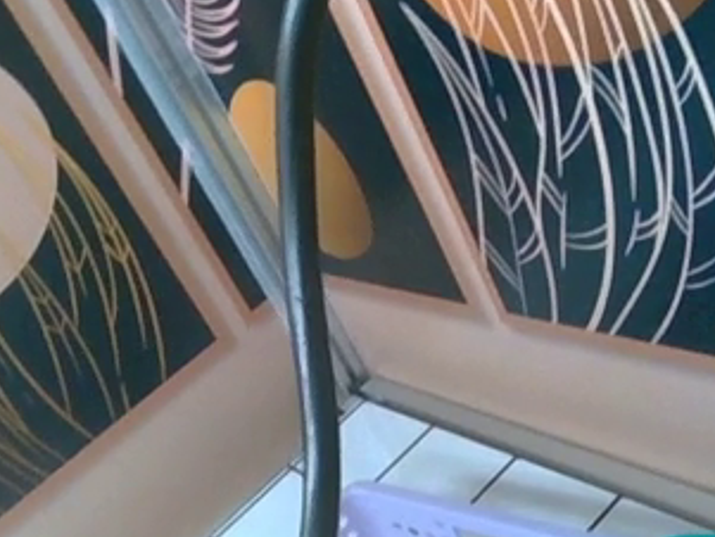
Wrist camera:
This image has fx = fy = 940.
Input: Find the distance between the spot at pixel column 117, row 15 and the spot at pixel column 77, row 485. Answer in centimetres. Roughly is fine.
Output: About 42 centimetres apart.
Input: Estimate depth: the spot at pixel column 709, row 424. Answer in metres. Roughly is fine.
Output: Estimated at 0.62 metres.
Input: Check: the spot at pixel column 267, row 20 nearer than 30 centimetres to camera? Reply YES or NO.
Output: NO.
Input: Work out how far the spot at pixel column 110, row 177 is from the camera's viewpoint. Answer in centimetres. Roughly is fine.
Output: Looks like 82 centimetres.
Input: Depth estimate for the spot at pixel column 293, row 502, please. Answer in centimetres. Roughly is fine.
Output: Looks like 82 centimetres.
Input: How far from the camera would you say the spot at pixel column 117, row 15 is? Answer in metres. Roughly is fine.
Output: Its depth is about 0.80 metres.
